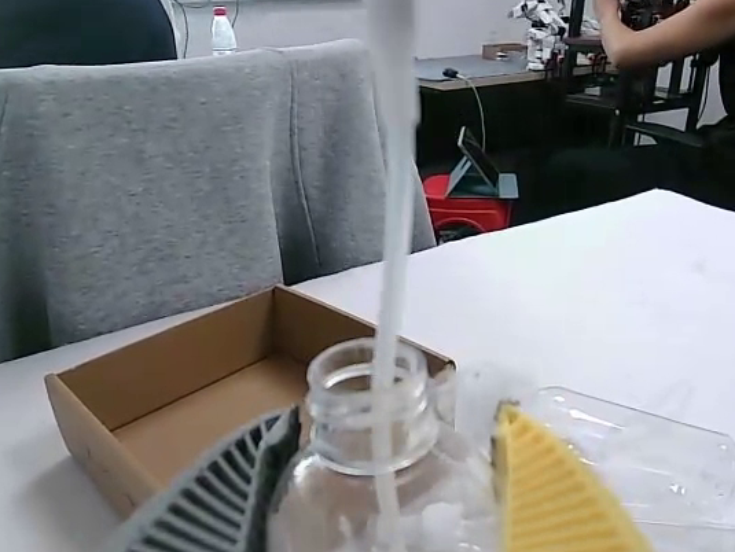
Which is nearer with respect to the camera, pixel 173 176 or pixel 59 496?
pixel 59 496

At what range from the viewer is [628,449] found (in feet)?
1.027

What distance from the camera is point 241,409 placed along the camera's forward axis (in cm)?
36.5

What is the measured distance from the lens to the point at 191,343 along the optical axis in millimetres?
376

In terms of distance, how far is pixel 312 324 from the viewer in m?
0.397

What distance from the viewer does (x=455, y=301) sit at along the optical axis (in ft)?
1.555

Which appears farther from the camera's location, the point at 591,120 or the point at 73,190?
the point at 591,120

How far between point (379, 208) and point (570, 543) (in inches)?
18.92

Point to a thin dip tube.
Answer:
(392,236)

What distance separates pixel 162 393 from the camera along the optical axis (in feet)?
1.208

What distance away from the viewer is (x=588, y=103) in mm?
1735

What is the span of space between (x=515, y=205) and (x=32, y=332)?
1.512m

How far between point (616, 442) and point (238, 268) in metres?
0.311

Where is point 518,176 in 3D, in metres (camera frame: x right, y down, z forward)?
(0.438, -0.288, 1.807)

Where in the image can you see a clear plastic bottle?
(364, 394)

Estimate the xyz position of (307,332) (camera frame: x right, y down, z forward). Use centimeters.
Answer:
(-3.9, 3.7, 40.2)

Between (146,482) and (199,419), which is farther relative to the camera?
(199,419)

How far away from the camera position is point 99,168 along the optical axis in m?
0.432

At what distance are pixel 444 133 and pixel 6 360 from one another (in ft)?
4.803
